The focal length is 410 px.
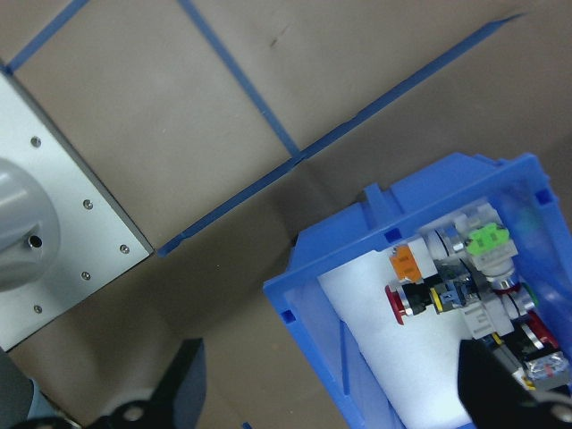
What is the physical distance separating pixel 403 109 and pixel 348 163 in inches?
2.80

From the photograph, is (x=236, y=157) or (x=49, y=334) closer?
(x=236, y=157)

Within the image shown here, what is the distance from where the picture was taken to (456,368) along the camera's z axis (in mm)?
423

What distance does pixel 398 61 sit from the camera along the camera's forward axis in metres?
0.377

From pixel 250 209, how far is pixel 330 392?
0.638ft

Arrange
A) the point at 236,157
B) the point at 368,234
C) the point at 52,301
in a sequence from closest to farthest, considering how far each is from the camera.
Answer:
the point at 368,234, the point at 236,157, the point at 52,301

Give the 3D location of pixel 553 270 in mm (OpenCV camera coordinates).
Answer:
(187, 39, 292)

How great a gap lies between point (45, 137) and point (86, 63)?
87 millimetres

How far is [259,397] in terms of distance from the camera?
1.617 ft

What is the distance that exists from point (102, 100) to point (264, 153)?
171mm

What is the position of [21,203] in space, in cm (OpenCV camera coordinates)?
(-25.8, -1.1, 39.7)

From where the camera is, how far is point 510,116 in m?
0.379

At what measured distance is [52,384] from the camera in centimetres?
51.8

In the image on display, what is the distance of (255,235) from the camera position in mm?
437

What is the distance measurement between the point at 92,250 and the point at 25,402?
169mm

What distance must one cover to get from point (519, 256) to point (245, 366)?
0.314 metres

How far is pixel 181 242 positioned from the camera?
44.8 centimetres

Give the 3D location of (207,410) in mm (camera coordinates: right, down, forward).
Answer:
(-100, 240, 506)

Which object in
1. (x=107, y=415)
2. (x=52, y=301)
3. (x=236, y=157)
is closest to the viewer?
(x=236, y=157)

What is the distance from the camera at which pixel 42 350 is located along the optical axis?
0.505 m

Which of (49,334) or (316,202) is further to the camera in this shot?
(49,334)

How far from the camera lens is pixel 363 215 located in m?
0.360

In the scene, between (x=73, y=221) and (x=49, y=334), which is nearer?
(x=73, y=221)
